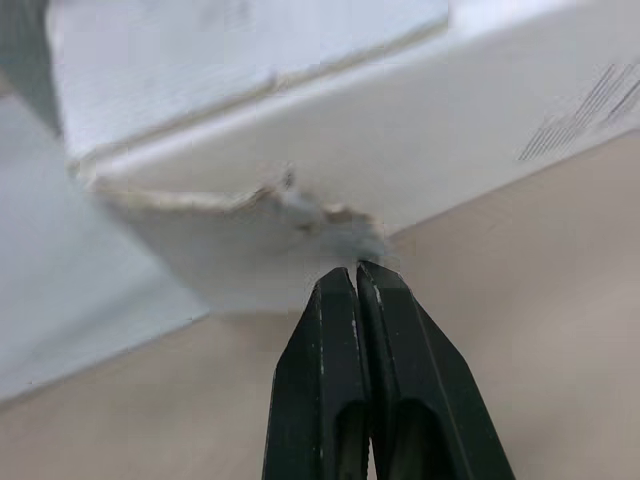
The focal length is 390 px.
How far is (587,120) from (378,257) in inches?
4.35

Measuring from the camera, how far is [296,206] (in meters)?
0.079

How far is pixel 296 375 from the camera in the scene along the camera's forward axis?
0.210 feet

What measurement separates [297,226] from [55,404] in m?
0.122

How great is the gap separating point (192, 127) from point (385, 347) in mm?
53

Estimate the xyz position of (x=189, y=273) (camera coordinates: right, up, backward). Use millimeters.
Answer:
(-33, -8, -98)

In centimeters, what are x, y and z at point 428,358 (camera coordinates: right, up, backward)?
(1.8, -1.9, -6.4)

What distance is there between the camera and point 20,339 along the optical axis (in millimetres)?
148

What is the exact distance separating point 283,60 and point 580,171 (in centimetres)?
15.4

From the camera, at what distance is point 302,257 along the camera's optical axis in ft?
0.319

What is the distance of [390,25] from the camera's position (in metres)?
0.084

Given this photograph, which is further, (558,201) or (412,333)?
(558,201)

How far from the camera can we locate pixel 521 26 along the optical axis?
8.7cm

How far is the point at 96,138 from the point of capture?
0.244ft

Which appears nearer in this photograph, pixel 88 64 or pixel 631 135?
pixel 88 64

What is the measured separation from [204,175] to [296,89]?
25 millimetres

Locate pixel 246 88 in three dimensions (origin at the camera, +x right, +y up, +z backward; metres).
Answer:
(-0.016, 0.034, -0.087)

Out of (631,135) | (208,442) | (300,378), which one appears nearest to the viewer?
(300,378)

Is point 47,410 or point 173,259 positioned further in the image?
point 47,410

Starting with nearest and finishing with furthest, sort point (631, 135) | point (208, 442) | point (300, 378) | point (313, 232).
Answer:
point (300, 378) → point (313, 232) → point (208, 442) → point (631, 135)

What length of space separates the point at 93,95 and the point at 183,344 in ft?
0.311

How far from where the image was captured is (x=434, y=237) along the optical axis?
0.523ft

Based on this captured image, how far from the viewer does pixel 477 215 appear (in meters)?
0.164
